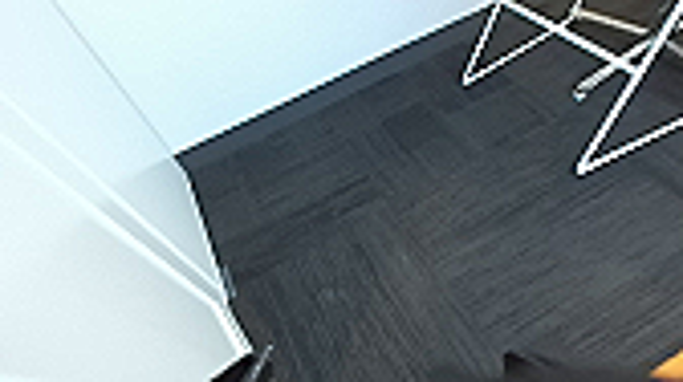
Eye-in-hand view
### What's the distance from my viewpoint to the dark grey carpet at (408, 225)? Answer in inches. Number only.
41.3

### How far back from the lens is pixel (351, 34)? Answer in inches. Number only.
49.1

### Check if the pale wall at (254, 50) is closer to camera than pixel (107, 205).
No

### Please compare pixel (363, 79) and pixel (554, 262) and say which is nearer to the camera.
pixel (554, 262)

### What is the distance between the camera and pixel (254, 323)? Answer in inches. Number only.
38.3

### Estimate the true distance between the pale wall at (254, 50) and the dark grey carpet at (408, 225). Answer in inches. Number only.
28.6

